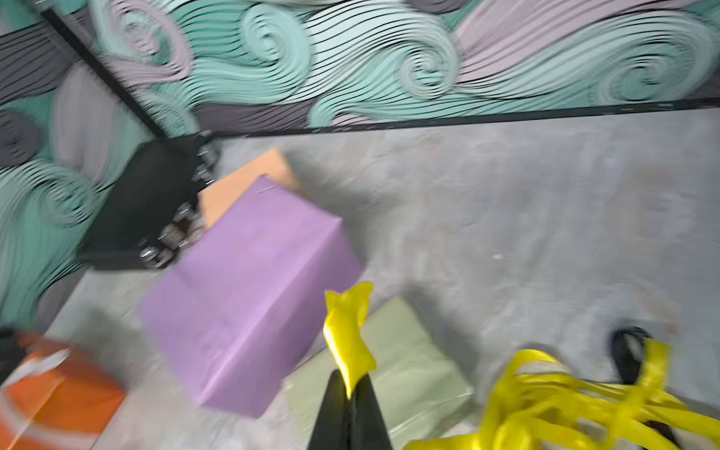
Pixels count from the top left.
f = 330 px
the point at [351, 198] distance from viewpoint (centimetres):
59
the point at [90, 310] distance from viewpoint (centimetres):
58
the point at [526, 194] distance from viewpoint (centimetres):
52
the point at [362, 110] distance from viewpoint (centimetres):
69
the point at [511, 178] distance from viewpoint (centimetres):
54
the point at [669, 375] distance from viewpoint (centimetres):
38
